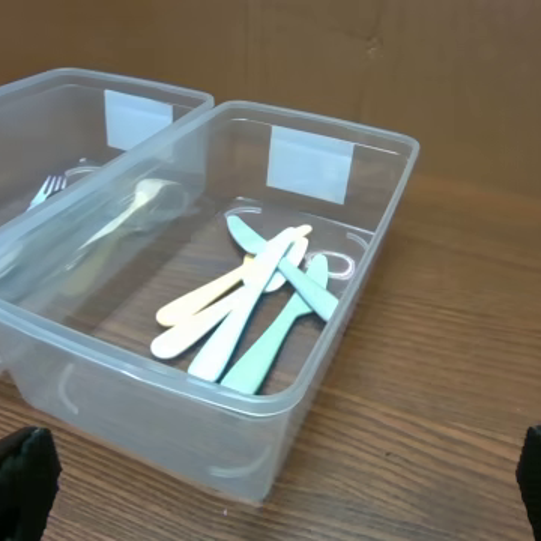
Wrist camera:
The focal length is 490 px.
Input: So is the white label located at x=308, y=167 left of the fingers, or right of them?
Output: right
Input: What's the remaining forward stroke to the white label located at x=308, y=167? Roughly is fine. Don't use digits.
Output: thirty-nine centimetres
